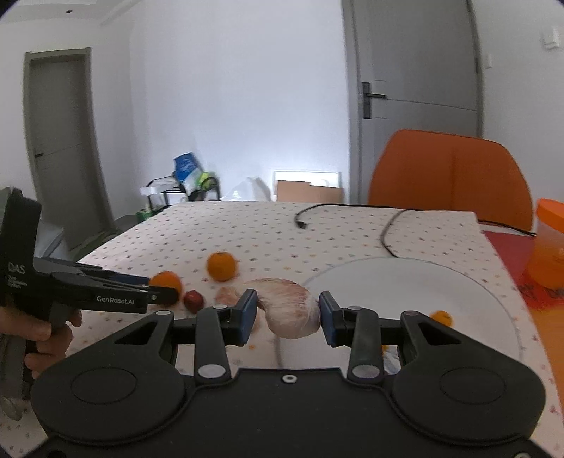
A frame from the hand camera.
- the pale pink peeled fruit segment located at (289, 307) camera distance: 12 cm
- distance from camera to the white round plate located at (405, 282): 25 cm
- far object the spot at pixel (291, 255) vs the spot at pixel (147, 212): the spot at pixel (147, 212)
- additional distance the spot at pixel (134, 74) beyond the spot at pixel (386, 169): 117 cm
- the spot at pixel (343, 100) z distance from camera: 148 cm
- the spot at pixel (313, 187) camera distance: 171 cm
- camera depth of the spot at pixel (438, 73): 120 cm
